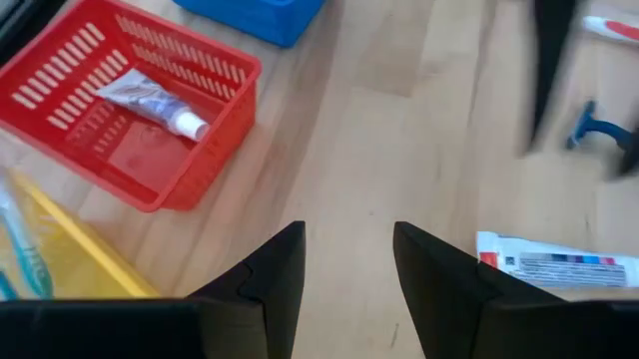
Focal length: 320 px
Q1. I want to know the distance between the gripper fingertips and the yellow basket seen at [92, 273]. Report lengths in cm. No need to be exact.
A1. 18 centimeters

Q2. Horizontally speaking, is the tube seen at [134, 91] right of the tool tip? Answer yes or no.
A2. No

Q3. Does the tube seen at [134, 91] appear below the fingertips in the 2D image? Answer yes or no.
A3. No

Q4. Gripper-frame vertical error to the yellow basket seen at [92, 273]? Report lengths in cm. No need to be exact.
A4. 7 centimeters down

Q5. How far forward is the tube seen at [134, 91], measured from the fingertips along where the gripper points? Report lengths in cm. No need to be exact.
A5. 16 centimeters

